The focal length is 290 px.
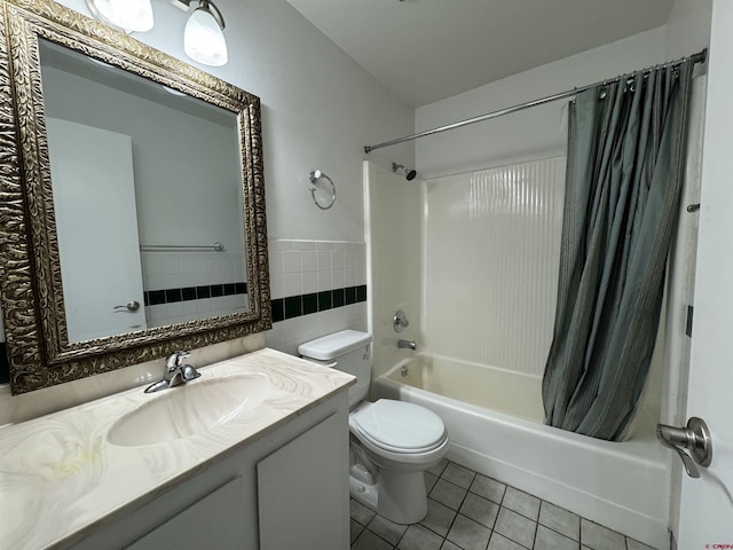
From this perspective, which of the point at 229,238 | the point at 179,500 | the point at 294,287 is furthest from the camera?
the point at 294,287

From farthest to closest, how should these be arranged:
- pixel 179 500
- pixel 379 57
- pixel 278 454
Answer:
pixel 379 57
pixel 278 454
pixel 179 500

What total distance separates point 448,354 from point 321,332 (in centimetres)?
125

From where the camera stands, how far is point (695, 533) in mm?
459

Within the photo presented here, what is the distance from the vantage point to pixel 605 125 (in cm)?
131

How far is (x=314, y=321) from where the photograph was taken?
1.50m

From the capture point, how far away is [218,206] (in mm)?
1128

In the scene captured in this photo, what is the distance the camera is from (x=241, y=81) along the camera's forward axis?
3.83 ft

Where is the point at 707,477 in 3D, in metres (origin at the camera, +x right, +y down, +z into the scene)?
(0.51, 0.30, 0.43)

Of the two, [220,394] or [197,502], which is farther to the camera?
[220,394]

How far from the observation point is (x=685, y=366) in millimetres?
1052

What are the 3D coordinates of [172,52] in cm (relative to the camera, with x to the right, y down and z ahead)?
(-66, -76, 98)

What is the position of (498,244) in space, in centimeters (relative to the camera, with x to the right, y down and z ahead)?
(95, -22, 205)

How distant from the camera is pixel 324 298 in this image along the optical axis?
154 cm

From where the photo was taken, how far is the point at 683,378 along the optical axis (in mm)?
1071

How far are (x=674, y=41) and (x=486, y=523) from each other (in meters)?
2.40

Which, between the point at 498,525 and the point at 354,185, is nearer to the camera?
the point at 498,525

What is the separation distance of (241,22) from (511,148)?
1723 millimetres

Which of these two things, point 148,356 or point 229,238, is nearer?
point 148,356

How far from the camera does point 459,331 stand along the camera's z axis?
7.43 ft

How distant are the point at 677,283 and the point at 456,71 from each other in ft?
5.43

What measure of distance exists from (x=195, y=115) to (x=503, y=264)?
1.96 m

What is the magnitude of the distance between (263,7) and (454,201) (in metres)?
1.61
